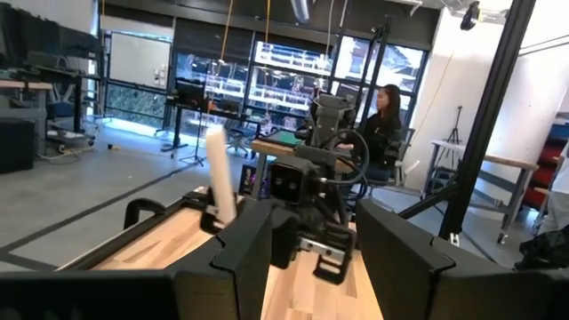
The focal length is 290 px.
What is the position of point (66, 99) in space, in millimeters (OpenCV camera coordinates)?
(-2758, -795, 3547)

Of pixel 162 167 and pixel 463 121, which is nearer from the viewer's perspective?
pixel 162 167

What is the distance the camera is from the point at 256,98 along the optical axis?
4.573 meters

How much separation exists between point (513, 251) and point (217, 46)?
4.672 m

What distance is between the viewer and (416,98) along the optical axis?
451.7cm

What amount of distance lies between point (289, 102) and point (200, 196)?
383.2 cm

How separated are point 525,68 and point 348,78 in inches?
86.20

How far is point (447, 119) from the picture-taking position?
14.343 ft

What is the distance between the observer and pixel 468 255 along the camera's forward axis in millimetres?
64

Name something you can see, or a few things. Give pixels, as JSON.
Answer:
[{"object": "person", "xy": [382, 116]}]

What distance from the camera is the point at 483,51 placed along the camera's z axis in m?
4.133

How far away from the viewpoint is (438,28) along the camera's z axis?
4.226 meters

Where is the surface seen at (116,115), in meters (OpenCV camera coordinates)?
(-2.776, -0.777, 4.648)

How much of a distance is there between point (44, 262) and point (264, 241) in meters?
2.059

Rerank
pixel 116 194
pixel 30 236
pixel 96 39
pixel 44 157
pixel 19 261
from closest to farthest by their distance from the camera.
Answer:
1. pixel 19 261
2. pixel 30 236
3. pixel 116 194
4. pixel 44 157
5. pixel 96 39

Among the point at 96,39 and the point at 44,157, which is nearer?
the point at 44,157

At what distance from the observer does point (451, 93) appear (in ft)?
14.155

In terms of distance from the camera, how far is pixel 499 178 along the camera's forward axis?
11.489 ft
